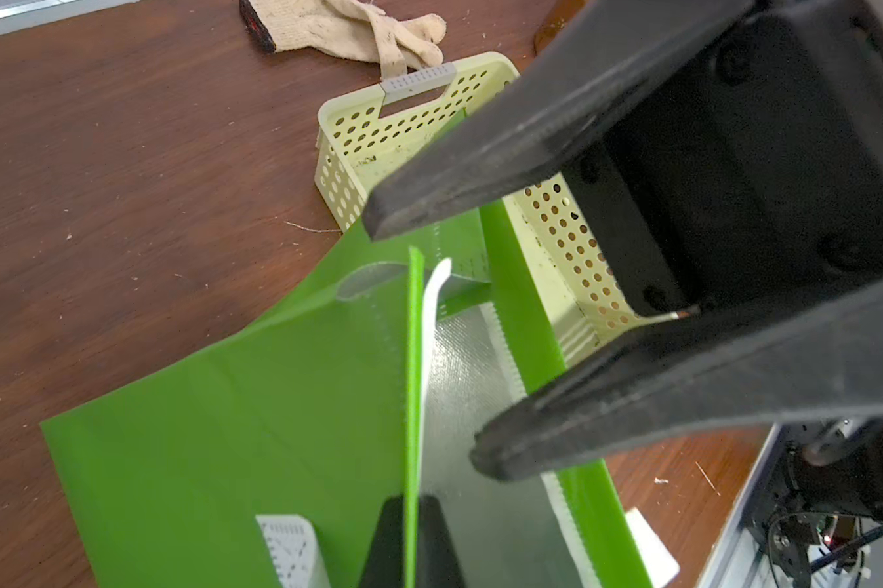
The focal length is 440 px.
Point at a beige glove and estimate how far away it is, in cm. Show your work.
Pixel: (308, 12)
Opposite edges: (240, 3), (437, 47)
Size in pixels = √((437 − 240)² + (47 − 3)²) = 202 px
Actual size ≈ 20.5 cm
Distance = focal length × actual size ÷ size in pixels = 440 × 20.5 ÷ 202 = 44.7 cm
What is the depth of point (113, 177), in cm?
34.8
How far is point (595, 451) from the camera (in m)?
0.084
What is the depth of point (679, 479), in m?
0.433
